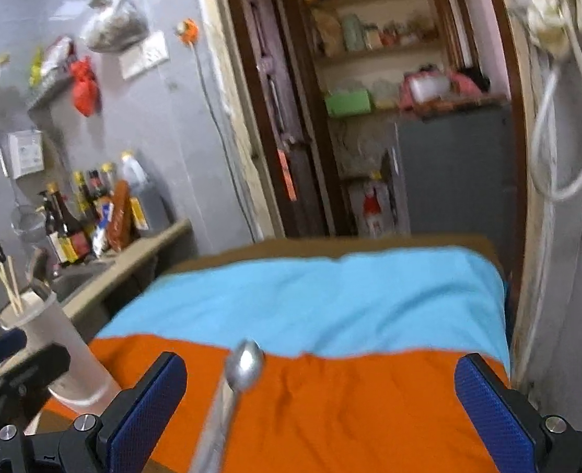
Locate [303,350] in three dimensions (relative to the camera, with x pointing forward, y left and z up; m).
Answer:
(0.300, -0.011, -0.112)

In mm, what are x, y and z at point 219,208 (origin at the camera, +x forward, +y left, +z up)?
(864, 197, 77)

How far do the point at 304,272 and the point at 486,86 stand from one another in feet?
4.938

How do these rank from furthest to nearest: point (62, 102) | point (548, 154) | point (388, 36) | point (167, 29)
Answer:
point (388, 36) → point (62, 102) → point (167, 29) → point (548, 154)

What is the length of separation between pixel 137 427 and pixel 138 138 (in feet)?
3.093

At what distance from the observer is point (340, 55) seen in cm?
171.3

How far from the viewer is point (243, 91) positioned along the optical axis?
0.751 m

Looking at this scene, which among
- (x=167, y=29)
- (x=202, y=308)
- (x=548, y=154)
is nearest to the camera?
(x=202, y=308)

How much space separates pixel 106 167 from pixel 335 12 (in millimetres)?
1653

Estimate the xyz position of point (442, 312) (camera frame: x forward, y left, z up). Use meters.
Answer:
(0.287, -0.150, -0.074)

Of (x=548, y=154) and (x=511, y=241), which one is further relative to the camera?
(x=511, y=241)

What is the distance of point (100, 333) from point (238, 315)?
246 mm

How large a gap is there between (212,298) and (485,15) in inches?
60.61

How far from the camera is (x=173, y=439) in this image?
22.3 centimetres

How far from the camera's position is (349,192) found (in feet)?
6.633

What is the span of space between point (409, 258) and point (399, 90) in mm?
1712

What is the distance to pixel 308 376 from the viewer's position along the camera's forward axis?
269mm

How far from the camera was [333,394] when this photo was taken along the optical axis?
243 millimetres

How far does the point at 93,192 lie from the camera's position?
90.8cm

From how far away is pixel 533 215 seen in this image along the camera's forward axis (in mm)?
634

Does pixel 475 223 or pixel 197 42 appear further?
pixel 475 223

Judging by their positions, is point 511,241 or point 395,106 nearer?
point 511,241

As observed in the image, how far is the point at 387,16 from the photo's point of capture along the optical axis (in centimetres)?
158.2
